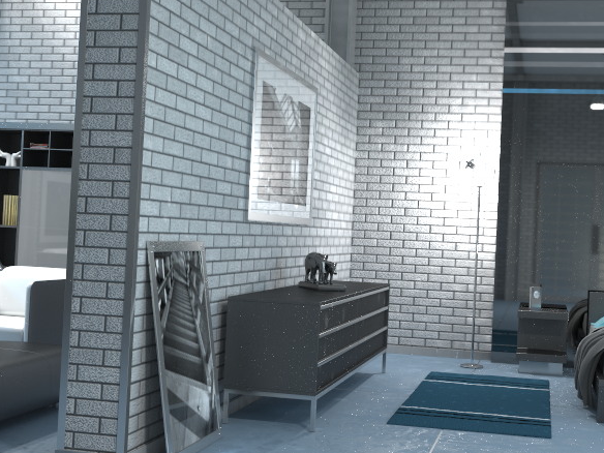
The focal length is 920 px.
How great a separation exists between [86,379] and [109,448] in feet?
1.01

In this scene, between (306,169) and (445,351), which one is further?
(445,351)

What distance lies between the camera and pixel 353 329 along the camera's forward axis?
582cm

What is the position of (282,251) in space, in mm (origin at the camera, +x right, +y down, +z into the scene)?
(-126, 169, 6144)

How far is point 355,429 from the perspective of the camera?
194 inches

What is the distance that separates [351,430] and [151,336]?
134 centimetres

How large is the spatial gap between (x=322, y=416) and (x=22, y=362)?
1.66m

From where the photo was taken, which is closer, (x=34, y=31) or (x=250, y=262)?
(x=250, y=262)

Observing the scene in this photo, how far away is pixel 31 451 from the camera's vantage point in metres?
4.24

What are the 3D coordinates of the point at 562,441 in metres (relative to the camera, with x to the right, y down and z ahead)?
(1.38, 1.14, 4.83)

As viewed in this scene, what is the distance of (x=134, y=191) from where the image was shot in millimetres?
3938

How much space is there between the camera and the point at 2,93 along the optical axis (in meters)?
9.22

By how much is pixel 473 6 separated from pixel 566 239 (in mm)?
2217

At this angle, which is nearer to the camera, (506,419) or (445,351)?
(506,419)

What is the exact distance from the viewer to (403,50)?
26.9 feet

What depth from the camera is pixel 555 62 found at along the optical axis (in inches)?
303

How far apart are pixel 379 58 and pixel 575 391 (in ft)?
11.4

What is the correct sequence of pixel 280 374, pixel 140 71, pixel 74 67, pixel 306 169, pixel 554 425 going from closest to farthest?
pixel 140 71, pixel 280 374, pixel 554 425, pixel 306 169, pixel 74 67

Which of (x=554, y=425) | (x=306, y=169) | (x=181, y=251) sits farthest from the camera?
(x=306, y=169)

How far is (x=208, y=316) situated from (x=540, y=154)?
411 centimetres

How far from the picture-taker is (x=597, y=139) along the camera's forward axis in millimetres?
7607

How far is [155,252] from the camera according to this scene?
4.13 meters

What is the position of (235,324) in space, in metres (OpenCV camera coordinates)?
(-0.35, 0.52, 4.95)
